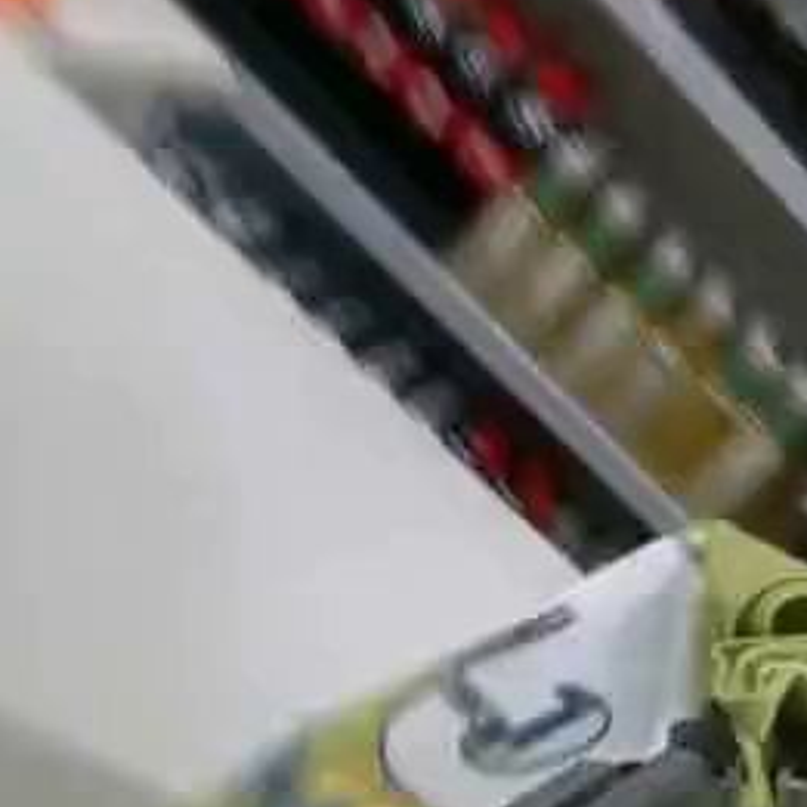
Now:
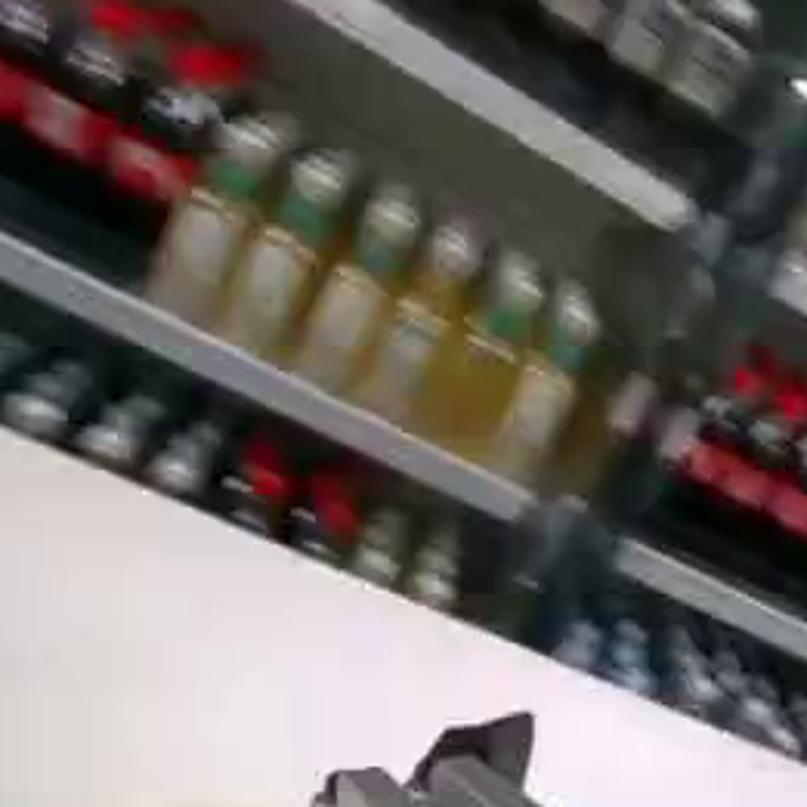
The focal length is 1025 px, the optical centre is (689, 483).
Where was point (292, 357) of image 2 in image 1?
[549, 352]
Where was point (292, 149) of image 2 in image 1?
[603, 177]
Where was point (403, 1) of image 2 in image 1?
[743, 79]
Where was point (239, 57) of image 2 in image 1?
[582, 81]
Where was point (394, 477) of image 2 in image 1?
[592, 480]
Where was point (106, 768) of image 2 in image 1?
[401, 673]
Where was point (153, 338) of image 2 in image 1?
[440, 305]
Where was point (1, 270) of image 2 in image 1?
[340, 212]
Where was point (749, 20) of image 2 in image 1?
out of view
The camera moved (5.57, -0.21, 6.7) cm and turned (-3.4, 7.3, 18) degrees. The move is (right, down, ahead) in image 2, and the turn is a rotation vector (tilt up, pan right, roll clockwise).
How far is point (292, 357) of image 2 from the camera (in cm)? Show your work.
Same point in image 1: (549, 352)
Lens distortion: small
Without the rotation = (549, 352) rotated by (3.4, -7.3, -18) degrees = (368, 359)
Shift in x = 368 - 292 = 76 px
Pixels from centre = 368 - 689 = -321 px
Depth = (focal length · move right - pixels from centre · move ahead) / shift = (1025 · 5.57 - (-321) · 6.7) / 76 = (5709.25 - (-2150.7)) / 76 = 7859.95 / 76 = 103.4 cm
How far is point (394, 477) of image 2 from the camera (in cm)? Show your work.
Same point in image 1: (592, 480)
Lens distortion: small
Without the rotation = (592, 480) rotated by (3.4, -7.3, -18) degrees = (454, 471)
Shift in x = 454 - 394 = 60 px
Pixels from centre = 454 - 689 = -235 px
Depth = (focal length · move right - pixels from centre · move ahead) / shift = (1025 · 5.57 - (-235) · 6.7) / 60 = (5709.25 - (-1574.5)) / 60 = 7283.75 / 60 = 121.4 cm
